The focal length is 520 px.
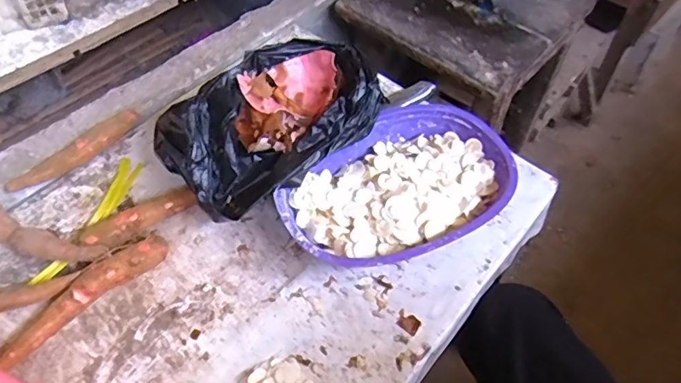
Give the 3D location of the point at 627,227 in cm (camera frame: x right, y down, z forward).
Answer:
(80.2, 10.1, 144.1)

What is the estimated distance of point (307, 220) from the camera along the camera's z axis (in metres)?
0.643

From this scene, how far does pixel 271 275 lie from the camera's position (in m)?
0.647

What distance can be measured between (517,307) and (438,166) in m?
0.208

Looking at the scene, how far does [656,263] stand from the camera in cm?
140.9

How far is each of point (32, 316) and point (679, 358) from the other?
4.681 ft

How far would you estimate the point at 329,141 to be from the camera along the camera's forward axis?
66.2 centimetres

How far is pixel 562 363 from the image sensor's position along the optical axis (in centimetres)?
58.2

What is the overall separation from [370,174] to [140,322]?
33.6 cm

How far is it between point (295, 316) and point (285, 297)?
2.9 centimetres

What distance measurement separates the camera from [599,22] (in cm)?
130.9

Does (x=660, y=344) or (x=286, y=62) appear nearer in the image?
(x=286, y=62)

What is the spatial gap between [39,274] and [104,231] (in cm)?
9.7

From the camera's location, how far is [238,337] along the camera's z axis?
598mm

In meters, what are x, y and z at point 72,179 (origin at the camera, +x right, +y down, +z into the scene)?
(-0.381, -0.017, 0.741)

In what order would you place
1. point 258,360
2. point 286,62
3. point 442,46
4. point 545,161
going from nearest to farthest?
point 258,360, point 286,62, point 442,46, point 545,161

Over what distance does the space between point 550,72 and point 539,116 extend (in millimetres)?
160

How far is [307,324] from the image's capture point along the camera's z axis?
0.607 m

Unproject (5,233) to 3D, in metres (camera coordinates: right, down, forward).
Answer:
(-0.426, 0.053, 0.662)

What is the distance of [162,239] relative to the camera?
0.650 metres

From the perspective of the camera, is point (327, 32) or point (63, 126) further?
point (327, 32)

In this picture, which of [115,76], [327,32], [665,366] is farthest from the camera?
[115,76]
